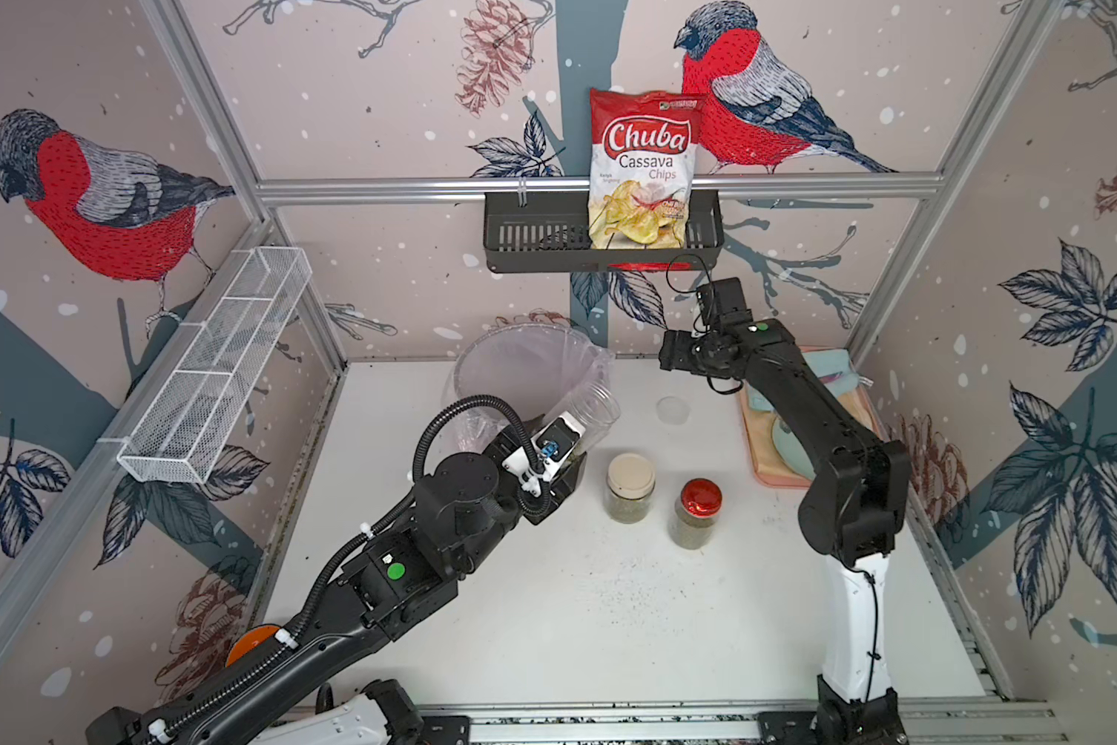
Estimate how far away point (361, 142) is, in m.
0.918
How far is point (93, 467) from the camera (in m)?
0.618
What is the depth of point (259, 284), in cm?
93.0
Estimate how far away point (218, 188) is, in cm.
88.8
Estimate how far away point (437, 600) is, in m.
0.493
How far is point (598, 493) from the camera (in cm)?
102.2
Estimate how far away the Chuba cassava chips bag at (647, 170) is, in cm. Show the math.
True size ≈ 24.8 cm
Endpoints: (647, 90), (647, 250)
Size in the image = 250 - 90 = 160 px
Focal length ≈ 540 px
Depth = focal length · true size / size in the image = 540 · 24.8 / 160 = 83.7 cm
